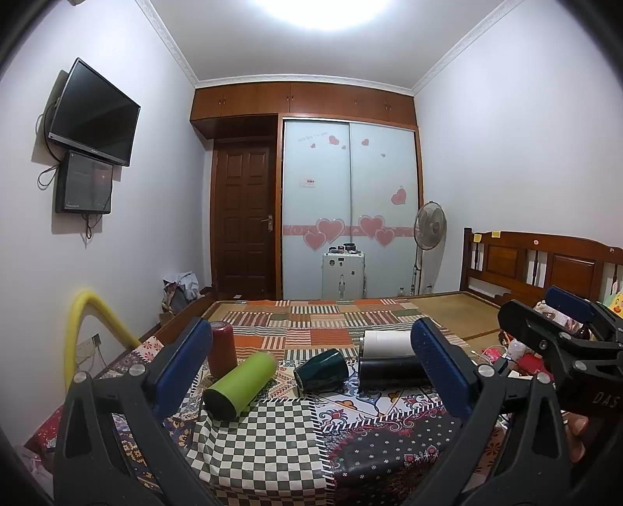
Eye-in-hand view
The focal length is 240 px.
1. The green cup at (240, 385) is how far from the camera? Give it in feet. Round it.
That's 1 ft.
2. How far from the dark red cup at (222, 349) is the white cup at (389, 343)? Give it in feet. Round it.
1 ft or so.
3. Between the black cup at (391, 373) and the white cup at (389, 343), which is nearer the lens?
Should be the black cup.
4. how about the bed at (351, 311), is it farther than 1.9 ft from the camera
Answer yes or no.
Yes
